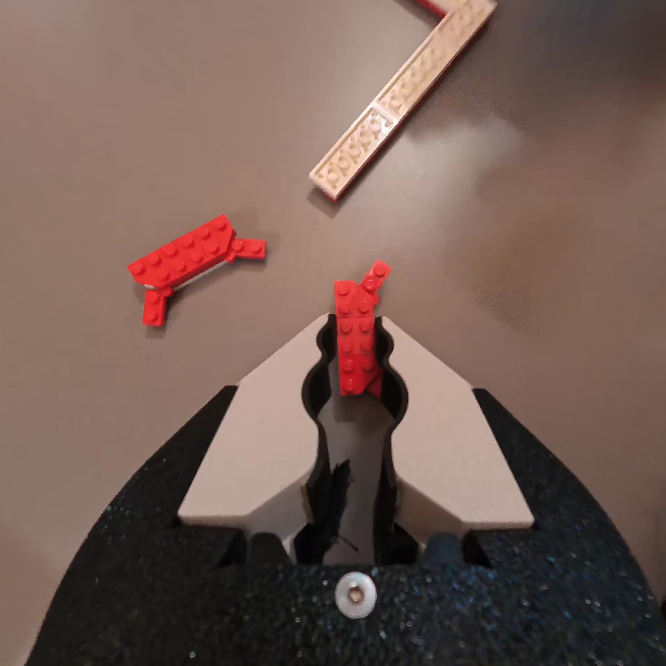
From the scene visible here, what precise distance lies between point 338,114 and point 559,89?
0.115 metres

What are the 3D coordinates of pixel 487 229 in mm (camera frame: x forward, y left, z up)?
(169, -77, 50)

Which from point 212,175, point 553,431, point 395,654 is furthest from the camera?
point 212,175

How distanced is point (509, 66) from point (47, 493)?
0.981 feet

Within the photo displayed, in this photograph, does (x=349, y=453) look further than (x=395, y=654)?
Yes

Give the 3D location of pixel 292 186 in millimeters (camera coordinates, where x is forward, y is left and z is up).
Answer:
(175, 19, 70)

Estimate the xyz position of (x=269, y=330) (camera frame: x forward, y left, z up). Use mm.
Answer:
(163, 29, 0)

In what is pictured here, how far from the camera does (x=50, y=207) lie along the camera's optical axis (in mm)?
174

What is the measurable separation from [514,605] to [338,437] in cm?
11.2

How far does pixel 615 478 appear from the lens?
0.148m

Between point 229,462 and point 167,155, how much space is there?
0.538 feet

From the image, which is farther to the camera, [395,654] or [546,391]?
[546,391]

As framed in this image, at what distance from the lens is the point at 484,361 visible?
15.9 centimetres

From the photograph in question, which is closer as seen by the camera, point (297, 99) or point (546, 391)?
point (546, 391)

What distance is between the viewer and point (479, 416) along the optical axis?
0.273 feet

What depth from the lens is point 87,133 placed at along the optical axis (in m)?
0.181

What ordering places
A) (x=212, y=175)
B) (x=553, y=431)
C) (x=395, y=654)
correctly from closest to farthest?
(x=395, y=654)
(x=553, y=431)
(x=212, y=175)

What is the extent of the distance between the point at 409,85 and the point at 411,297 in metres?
0.104

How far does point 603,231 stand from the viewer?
0.168 m

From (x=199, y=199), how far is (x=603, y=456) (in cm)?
22.5

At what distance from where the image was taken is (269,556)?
0.183ft

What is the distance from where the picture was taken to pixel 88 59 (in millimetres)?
187

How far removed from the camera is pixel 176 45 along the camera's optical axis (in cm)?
18.8
